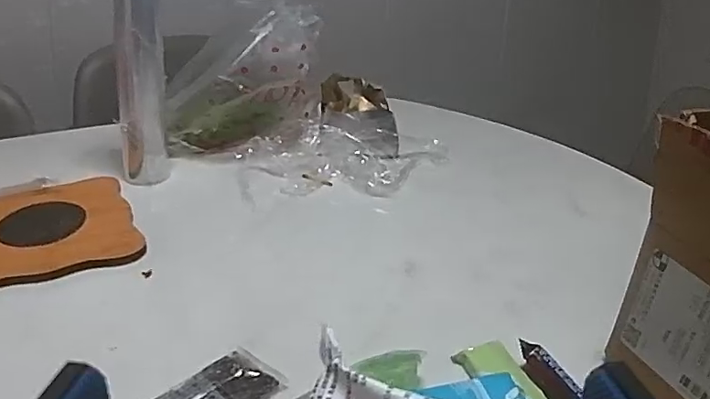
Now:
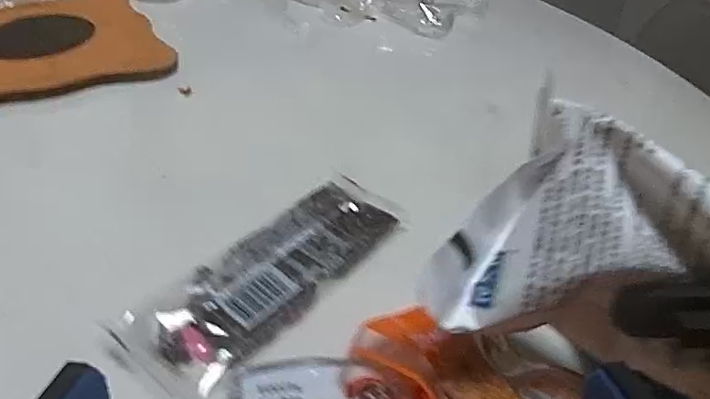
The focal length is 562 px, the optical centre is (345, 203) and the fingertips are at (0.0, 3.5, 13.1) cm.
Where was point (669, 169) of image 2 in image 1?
[379, 392]
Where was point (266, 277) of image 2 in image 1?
out of view
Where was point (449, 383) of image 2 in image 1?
out of view
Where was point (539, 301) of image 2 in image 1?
out of view
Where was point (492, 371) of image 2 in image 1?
out of view
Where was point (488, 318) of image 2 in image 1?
out of view
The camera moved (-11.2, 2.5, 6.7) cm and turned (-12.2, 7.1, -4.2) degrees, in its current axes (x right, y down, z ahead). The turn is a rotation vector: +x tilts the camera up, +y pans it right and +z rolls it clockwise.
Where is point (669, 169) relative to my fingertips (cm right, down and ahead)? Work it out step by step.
Match in image 1: (379, 392)
Lens distortion: too large to triangulate
Depth by eye ≈ 14.8 cm
Right of the camera ≈ 9.7 cm
Down from the camera ≈ -1.0 cm
Offset = (right, down, depth) − fingertips = (9.7, -1.0, 14.8) − (0.0, 3.5, 13.1) = (9.7, -4.5, 1.7) cm
Would the fingertips close on that exact spot? no
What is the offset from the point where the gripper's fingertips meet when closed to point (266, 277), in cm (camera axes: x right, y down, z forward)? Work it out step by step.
Match in image 1: out of view, so can't triangulate
Depth by eye ≈ 22.3 cm
Right of the camera = (x − centre x) × depth / focal length = (266 − 345) × 22.3 / 562 = -3.1 cm
Down from the camera = (y − centre y) × depth / focal length = (277 − 203) × 22.3 / 562 = 2.9 cm
Offset = (right, down, depth) − fingertips = (-3.1, 2.9, 22.3) − (0.0, 3.5, 13.1) = (-3.1, -0.6, 9.2) cm
Would the fingertips close on that exact spot? no
